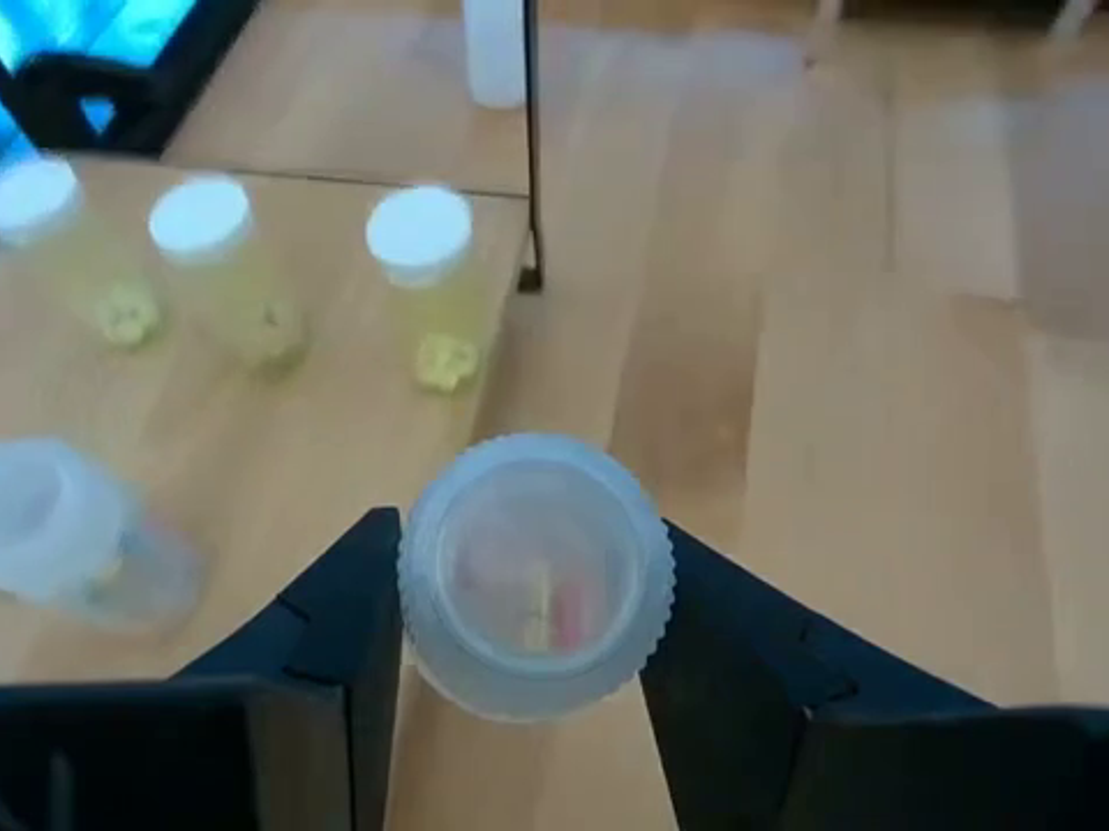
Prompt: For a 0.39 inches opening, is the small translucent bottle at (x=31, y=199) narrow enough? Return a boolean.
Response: false

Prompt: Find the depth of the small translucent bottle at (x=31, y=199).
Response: The camera is separated from the small translucent bottle at (x=31, y=199) by 8.0 inches.

